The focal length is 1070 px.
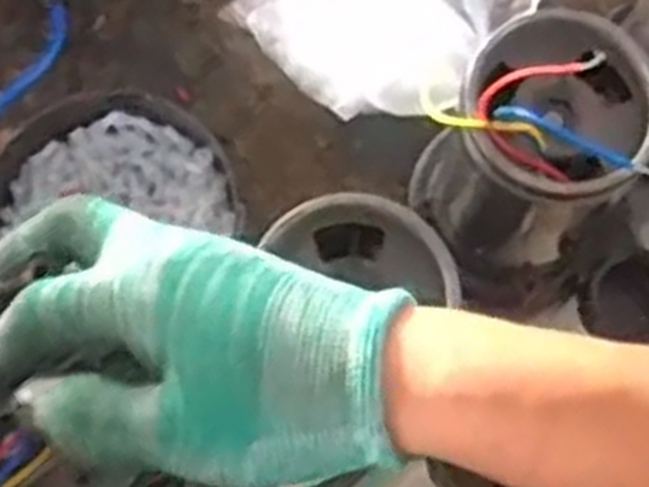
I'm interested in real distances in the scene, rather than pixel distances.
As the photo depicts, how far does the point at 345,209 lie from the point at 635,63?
5.84 inches

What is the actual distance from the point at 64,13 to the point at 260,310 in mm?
393

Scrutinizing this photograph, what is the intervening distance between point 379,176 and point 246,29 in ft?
0.428

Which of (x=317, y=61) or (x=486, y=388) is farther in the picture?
(x=317, y=61)

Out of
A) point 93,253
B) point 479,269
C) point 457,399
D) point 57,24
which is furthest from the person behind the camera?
point 57,24

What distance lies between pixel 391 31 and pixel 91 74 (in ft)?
0.629

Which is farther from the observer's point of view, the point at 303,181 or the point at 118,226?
the point at 303,181

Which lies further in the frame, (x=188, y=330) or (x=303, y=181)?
(x=303, y=181)

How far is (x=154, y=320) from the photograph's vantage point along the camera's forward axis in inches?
13.29

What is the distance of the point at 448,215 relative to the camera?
0.586 m

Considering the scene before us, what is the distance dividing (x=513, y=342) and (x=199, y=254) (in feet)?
0.341

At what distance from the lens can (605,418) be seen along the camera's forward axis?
0.331 m

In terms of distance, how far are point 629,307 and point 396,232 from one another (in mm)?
201

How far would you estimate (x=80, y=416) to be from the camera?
1.114ft

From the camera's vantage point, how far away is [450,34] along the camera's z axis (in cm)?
55.8

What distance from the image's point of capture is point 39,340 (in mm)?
355

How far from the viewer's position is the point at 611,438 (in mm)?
333

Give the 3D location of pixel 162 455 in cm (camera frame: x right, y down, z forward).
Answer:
(-5.0, 6.5, 33.5)

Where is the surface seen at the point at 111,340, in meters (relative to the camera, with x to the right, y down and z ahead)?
(-0.068, 0.031, 0.346)

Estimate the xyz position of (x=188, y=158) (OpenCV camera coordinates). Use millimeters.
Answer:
(-80, -50, 634)

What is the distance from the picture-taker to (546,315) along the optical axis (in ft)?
1.954

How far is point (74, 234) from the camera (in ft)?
1.243

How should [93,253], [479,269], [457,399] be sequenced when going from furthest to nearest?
[479,269] > [93,253] > [457,399]
